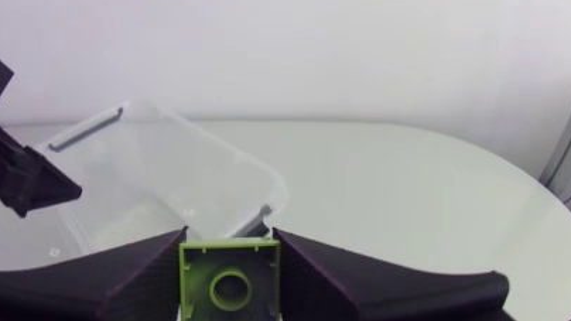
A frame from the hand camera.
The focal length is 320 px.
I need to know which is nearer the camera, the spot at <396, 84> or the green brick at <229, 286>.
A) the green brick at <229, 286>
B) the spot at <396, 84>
A
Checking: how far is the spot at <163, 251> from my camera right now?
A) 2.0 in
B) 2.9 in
B
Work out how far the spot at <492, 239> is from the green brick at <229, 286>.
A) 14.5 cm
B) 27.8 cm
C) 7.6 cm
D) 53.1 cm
D
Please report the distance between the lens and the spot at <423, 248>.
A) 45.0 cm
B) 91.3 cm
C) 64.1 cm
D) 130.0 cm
A
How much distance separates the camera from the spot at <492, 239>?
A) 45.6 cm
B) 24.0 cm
A
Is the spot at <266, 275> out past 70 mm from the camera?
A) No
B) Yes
B
